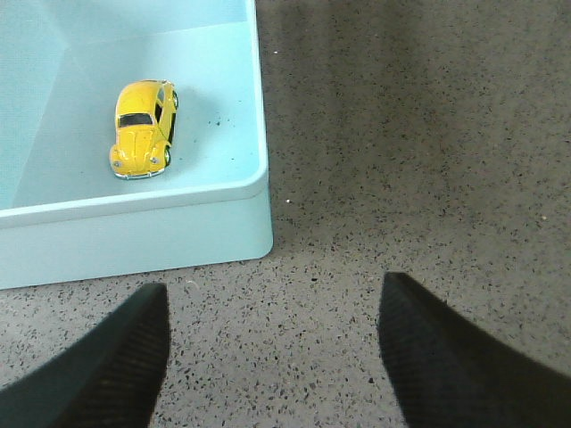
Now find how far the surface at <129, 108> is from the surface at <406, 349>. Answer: 32.9 centimetres
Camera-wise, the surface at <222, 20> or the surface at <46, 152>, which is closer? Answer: the surface at <46, 152>
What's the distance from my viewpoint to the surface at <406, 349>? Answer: 9.8 centimetres
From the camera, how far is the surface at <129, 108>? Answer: 36.6 centimetres
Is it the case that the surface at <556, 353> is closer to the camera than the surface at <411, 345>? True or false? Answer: false
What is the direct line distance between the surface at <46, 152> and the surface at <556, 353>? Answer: 42.6 centimetres
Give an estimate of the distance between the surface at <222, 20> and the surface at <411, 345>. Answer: 46.5 centimetres
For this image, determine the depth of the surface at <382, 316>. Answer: 11.5 centimetres
